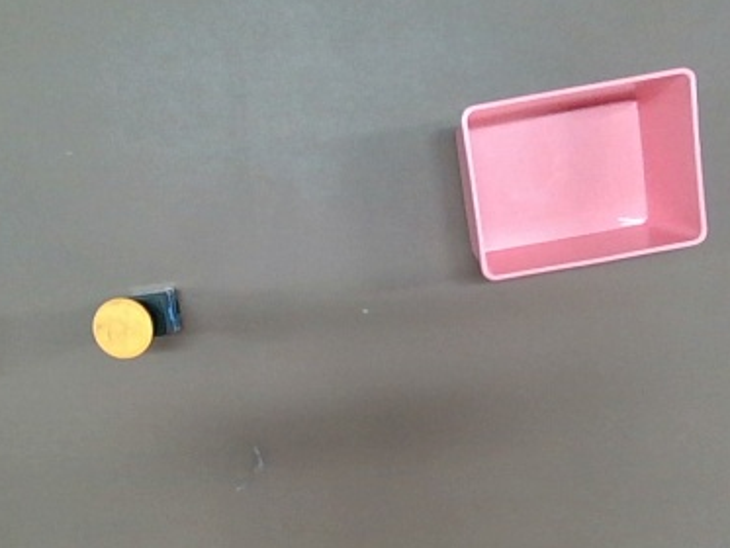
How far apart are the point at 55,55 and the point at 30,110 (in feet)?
0.136

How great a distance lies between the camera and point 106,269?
1.772ft

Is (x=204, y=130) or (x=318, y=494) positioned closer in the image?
(x=204, y=130)

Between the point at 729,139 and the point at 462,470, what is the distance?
30.5 cm

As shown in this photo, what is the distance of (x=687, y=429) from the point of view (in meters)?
0.581

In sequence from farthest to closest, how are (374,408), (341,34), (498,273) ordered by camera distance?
(374,408) → (341,34) → (498,273)

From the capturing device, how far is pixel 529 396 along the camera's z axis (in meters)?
0.571

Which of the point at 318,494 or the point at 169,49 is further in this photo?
the point at 318,494

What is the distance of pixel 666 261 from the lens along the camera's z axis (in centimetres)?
56.3

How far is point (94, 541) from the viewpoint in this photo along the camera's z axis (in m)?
0.566

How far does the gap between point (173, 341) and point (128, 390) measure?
52 millimetres

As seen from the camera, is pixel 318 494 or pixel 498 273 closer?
pixel 498 273

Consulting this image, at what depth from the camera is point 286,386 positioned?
1.834 ft

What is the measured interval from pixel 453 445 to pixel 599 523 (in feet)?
0.443

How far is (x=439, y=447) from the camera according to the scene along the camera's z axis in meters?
0.572

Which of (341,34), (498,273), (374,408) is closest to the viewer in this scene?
(498,273)

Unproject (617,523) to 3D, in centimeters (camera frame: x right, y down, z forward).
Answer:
(19.8, 19.6, 58.8)

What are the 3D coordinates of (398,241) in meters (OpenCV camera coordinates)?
(0.023, -0.022, 0.550)

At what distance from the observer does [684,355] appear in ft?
1.881

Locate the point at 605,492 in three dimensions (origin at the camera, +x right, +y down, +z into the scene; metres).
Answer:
(0.187, 0.170, 0.584)

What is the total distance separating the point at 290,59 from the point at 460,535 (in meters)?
0.376

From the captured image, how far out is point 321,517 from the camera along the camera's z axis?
57.4cm

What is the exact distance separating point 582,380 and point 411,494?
155mm
